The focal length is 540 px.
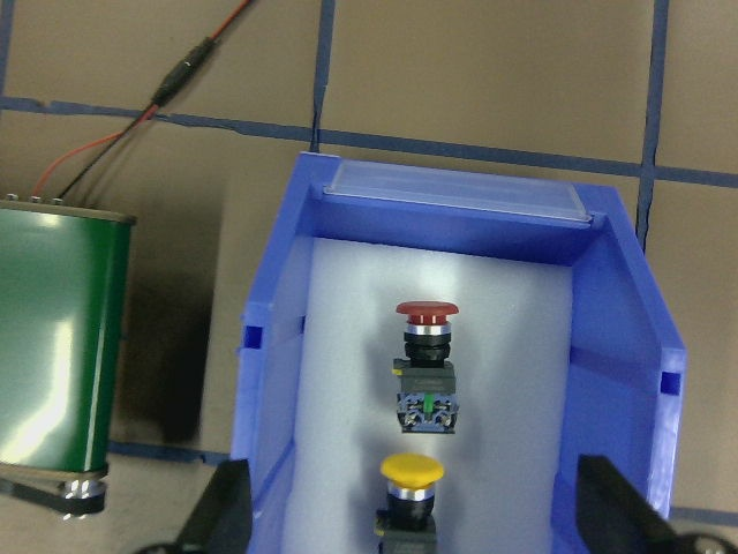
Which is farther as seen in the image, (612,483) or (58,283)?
(58,283)

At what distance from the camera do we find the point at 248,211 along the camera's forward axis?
1.270 ft

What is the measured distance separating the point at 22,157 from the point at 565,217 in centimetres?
38.2

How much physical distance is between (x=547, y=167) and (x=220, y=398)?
0.286 meters

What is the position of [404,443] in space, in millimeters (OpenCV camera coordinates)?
(21, 108, 348)

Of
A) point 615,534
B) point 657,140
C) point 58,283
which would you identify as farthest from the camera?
point 657,140

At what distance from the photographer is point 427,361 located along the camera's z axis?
1.051 feet

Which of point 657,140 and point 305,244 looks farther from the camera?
point 657,140

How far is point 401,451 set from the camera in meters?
0.348

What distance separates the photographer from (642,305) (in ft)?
0.869

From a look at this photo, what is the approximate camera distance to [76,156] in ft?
1.285

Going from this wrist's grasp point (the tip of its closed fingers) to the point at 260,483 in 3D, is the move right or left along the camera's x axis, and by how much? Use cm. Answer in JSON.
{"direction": "left", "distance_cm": 6.7}

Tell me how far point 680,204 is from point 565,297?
0.118 metres

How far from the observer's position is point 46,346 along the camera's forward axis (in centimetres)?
31.5

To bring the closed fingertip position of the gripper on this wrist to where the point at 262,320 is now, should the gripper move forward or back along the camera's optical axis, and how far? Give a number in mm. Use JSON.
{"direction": "forward", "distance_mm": 86}

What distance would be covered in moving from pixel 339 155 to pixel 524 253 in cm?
14.7

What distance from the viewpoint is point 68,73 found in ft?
1.290

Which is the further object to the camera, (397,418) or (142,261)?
(142,261)

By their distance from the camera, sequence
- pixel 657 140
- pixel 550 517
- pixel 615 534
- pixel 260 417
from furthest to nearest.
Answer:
1. pixel 657 140
2. pixel 550 517
3. pixel 260 417
4. pixel 615 534

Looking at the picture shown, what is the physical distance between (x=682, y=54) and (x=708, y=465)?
293 mm

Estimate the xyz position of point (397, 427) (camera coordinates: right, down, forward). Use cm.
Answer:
(1.7, 9.8, 34.9)

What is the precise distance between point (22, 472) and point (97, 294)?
4.44 inches

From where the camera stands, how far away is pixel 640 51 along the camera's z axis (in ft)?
1.259

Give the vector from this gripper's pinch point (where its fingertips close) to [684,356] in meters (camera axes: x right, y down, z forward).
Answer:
(0.131, -0.022, 0.083)

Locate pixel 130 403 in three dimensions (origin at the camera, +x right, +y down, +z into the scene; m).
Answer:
(-0.172, 0.090, 0.384)

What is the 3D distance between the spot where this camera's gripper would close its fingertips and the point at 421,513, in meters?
0.181

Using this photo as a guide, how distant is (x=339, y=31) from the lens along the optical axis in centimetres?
38.9
